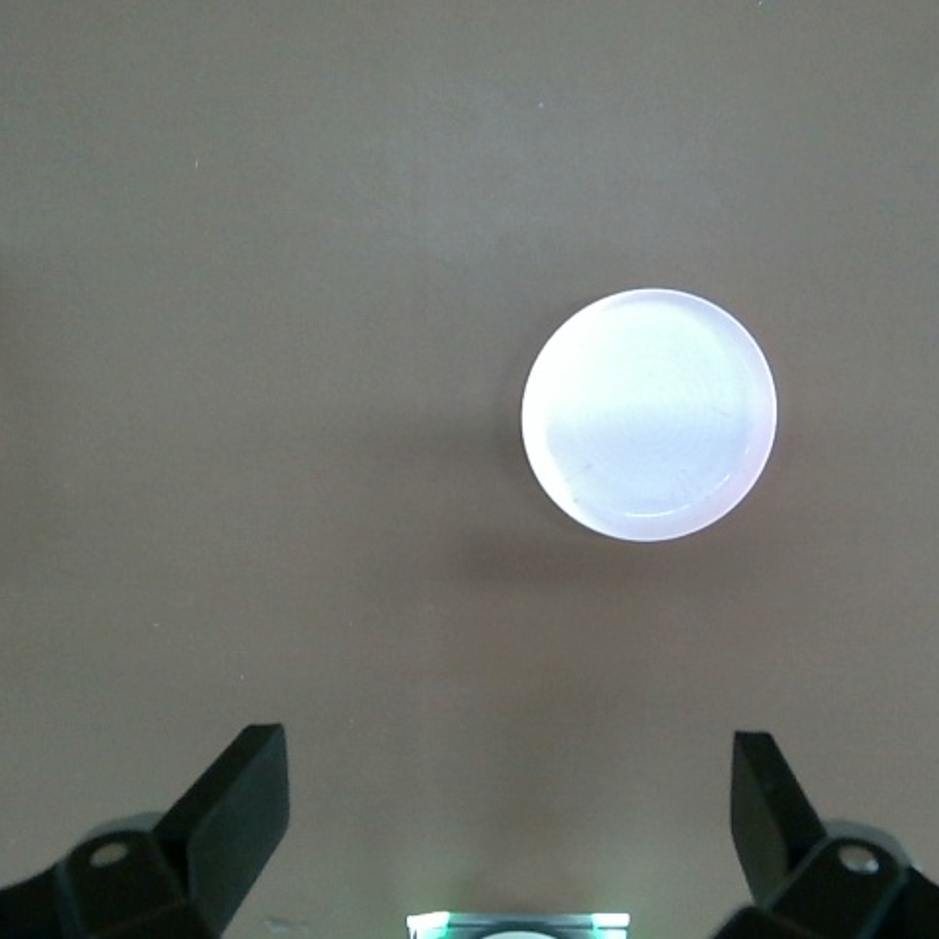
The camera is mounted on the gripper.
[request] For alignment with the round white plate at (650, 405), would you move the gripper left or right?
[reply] right
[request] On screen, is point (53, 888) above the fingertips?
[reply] no
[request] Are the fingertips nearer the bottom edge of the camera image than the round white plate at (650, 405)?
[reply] yes
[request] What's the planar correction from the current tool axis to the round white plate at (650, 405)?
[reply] right by 7.7 cm, up by 6.2 cm
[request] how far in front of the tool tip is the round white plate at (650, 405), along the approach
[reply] 40.4 cm
